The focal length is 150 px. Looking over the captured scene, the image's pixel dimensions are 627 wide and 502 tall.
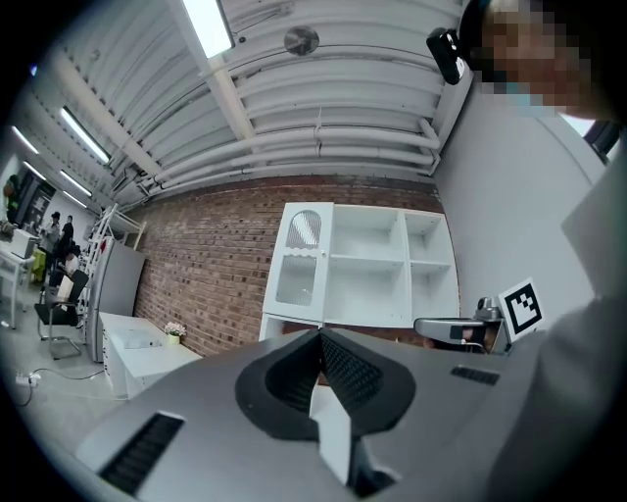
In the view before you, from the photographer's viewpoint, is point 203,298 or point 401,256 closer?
point 401,256

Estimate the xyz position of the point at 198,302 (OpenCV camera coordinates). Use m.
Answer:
(-1.005, 0.439, 1.041)

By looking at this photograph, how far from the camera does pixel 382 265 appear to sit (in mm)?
757

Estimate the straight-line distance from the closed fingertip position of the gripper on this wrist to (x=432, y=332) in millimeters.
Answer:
177

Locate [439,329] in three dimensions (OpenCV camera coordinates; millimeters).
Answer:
(173, 109, 156)

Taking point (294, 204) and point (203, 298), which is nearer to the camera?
point (294, 204)

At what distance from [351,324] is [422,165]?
1.449 m

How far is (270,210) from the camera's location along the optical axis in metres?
1.256

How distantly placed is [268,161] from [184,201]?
52.34 inches

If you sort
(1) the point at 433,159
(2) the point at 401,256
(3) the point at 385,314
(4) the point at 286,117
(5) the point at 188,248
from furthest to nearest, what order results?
(5) the point at 188,248, (4) the point at 286,117, (1) the point at 433,159, (3) the point at 385,314, (2) the point at 401,256

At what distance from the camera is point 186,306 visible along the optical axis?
104.1cm

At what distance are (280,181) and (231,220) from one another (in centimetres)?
60.6

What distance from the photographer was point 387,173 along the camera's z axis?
124.6 centimetres

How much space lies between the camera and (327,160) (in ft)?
3.904

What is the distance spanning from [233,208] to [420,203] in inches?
69.15

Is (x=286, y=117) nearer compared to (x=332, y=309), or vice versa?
(x=332, y=309)

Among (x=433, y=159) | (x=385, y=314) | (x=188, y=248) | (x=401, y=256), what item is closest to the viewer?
(x=401, y=256)

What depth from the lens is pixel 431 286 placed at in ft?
2.583

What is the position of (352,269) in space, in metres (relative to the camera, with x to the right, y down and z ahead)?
(0.224, 0.107, 0.879)

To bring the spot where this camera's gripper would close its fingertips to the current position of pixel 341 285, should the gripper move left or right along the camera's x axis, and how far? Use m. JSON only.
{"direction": "right", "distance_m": 0.152}

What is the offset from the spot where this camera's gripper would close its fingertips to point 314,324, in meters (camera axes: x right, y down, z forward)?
(-0.010, 0.269, 0.507)

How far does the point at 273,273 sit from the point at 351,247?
1.720 feet

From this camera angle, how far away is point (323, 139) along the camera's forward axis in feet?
3.232

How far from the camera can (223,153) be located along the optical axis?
110.0cm

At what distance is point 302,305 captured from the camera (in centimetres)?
65.1

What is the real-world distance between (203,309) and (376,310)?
1324mm

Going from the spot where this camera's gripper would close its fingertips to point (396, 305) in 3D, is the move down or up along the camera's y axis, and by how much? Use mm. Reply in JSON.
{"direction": "down", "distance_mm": 242}
